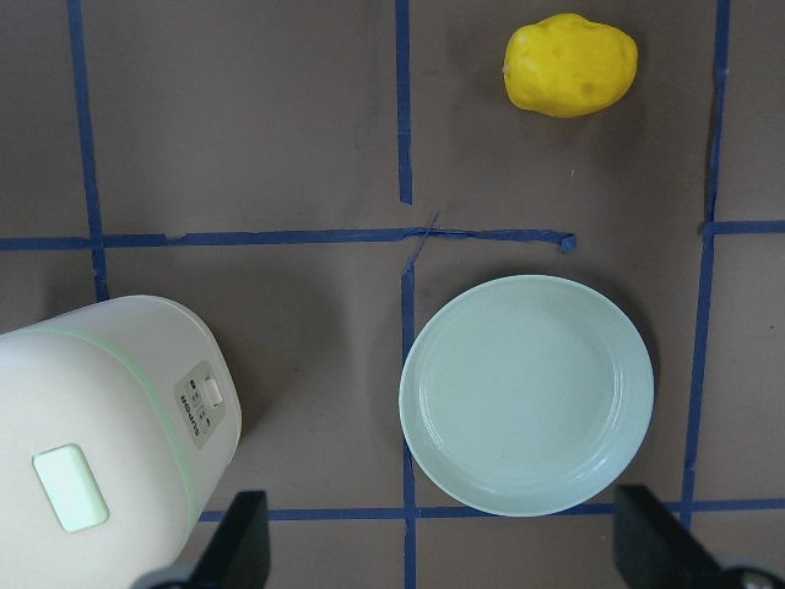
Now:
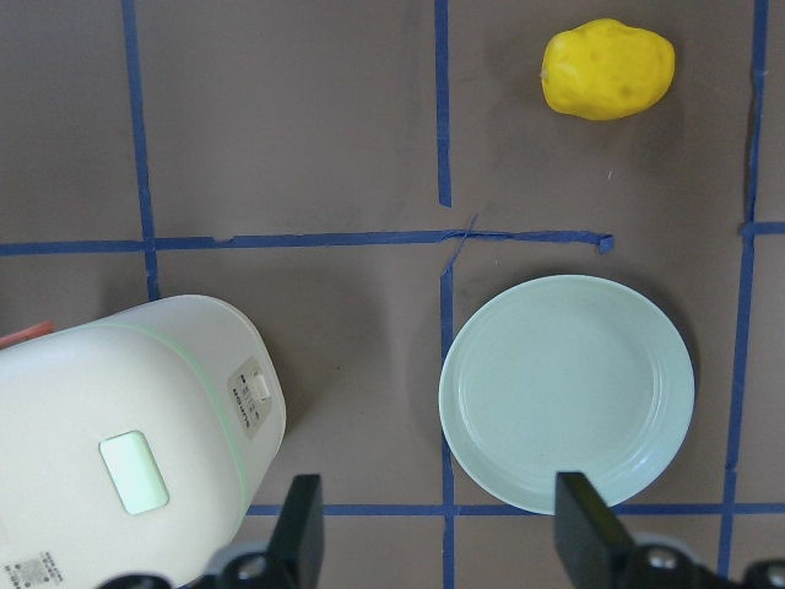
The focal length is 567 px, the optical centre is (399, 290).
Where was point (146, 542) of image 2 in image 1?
[85, 560]
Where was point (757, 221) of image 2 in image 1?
[717, 220]
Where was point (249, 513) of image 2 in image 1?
[202, 520]
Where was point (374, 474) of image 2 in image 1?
[334, 477]
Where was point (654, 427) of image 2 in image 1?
[615, 427]
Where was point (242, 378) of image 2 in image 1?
[191, 384]
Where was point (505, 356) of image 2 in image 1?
[467, 357]
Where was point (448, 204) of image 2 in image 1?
[409, 201]
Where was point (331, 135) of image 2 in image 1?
[288, 129]
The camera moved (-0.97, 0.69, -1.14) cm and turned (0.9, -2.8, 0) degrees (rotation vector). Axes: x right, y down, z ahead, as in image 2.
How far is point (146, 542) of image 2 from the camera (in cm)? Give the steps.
In image 1: (85, 560)
Lens distortion: small
Corrected for the turn = (85, 560) rotated by (-0.9, 2.8, 0) degrees = (118, 564)
Shift in x = 118 - 146 = -28 px
Pixels from centre = 118 - 399 = -281 px
Depth = (focal length * move right - pixels from centre * move ahead) / shift = (567 * (-0.97) - (-281) * (-1.14)) / (-28) = (-549.99 - 320.34) / (-28) = -870.33 / (-28) = 31.1 cm
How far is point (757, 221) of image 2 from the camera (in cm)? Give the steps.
In image 1: (717, 220)
Lens distortion: small
Corrected for the turn = (717, 220) rotated by (-0.9, 2.8, 0) degrees = (754, 227)
Shift in y = 227 - 221 = 6 px, too small to triangulate
Depth: about 44.3 cm
